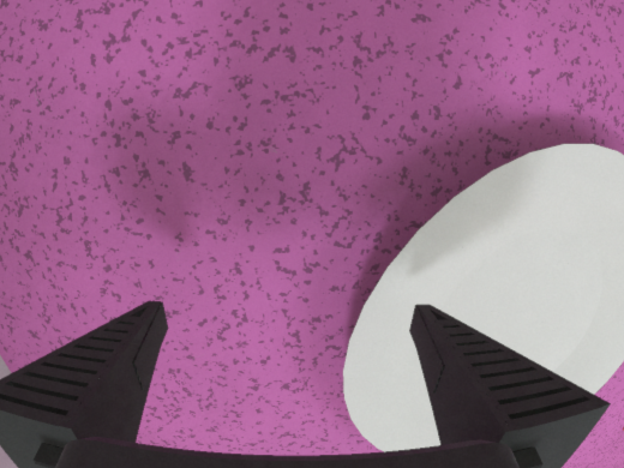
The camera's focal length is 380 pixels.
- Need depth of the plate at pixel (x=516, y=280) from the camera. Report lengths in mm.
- It's roughly 163 mm from the lens.
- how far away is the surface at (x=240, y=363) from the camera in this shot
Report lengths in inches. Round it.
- It's about 7 in away.
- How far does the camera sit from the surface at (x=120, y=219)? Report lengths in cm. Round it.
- I'd estimate 14 cm.
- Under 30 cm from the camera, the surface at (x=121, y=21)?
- yes
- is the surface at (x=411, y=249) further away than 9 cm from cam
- yes
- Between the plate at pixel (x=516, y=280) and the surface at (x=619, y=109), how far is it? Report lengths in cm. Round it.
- approx 10 cm
